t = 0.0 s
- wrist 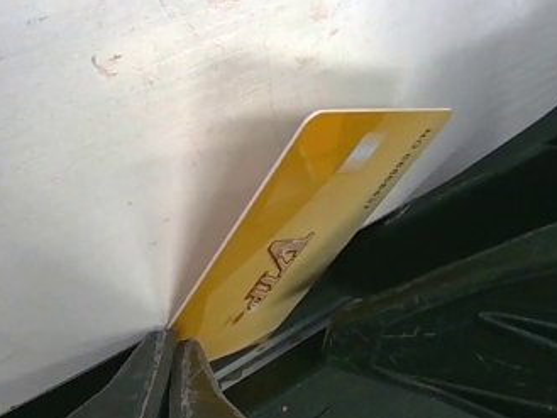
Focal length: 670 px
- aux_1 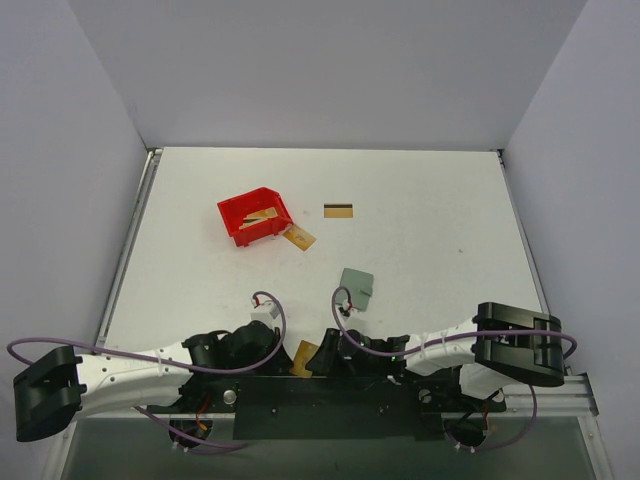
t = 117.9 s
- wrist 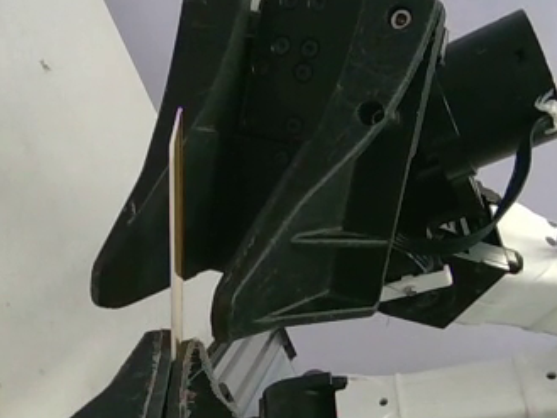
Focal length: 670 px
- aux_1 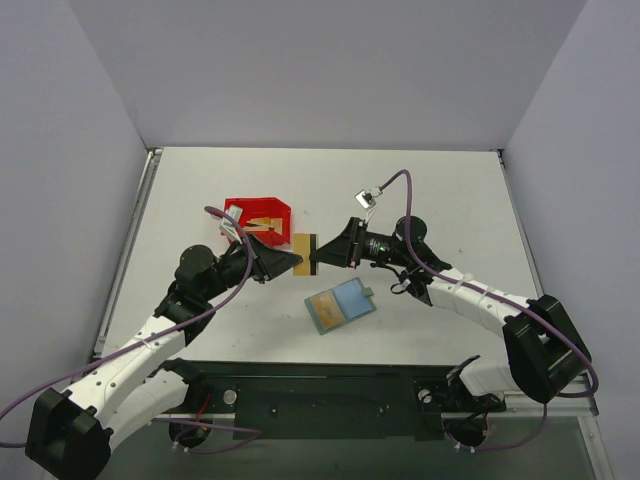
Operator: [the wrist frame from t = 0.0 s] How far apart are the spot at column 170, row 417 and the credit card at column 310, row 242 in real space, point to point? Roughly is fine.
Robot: Estimated: 3 inches.
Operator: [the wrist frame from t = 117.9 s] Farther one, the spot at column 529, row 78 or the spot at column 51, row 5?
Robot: I'd go with the spot at column 51, row 5.
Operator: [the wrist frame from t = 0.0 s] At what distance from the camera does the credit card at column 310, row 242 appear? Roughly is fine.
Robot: Looks like 6 inches.
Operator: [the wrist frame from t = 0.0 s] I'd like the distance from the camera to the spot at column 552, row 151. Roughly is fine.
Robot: The spot at column 552, row 151 sits about 7 inches away.
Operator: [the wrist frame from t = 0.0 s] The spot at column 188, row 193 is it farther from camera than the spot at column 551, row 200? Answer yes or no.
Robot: no
